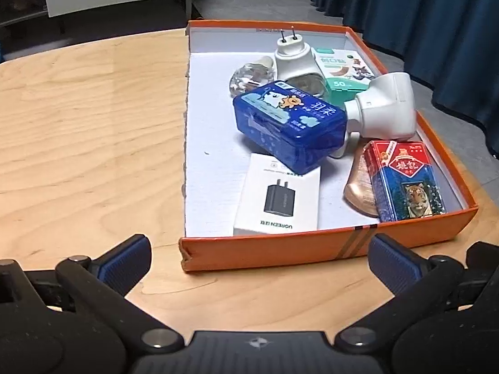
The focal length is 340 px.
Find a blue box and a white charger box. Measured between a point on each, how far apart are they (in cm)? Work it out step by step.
Blue box: pixel (289, 127), depth: about 25.8 cm
White charger box: pixel (278, 198), depth: about 24.9 cm
Difference across the image: about 5.4 cm
Depth difference = 25.8 - 24.9 = 0.9 cm
Straight-line distance = sqrt(difference across the image^2 + depth difference^2) = sqrt(5.4^2 + 0.9^2) = 5.5 cm
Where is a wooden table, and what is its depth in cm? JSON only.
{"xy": [59, 145], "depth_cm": 30.3}
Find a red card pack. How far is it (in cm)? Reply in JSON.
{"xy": [405, 184], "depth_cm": 26.7}
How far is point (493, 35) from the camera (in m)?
0.880
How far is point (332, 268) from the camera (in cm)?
24.3
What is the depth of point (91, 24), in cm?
138.5
